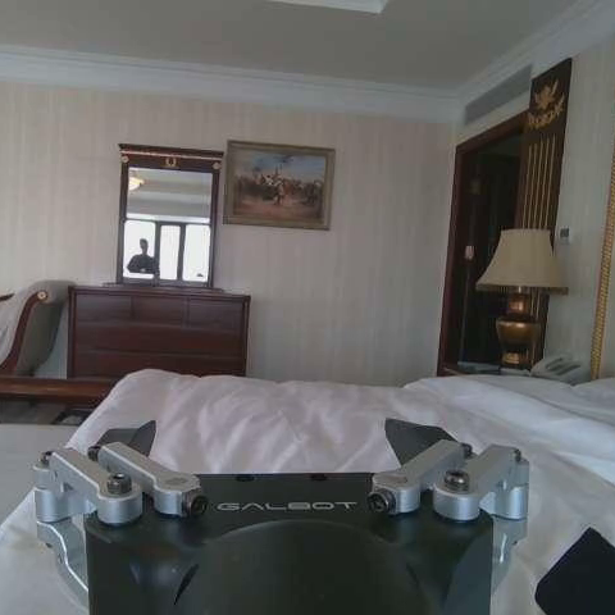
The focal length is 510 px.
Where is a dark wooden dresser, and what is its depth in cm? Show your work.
Pixel: (127, 329)
Edge pixels: (69, 331), (246, 336)
Apparent size = sqrt((246 - 69)**2 + (336 - 331)**2) = 177 px
True size ~ 113.4 cm
Depth = focal length * true size / apparent size = 510 * 113.4 / 177 = 326.7 cm
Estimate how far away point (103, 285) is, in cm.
349.8
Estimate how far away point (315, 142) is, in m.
3.788
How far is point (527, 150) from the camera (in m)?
2.990
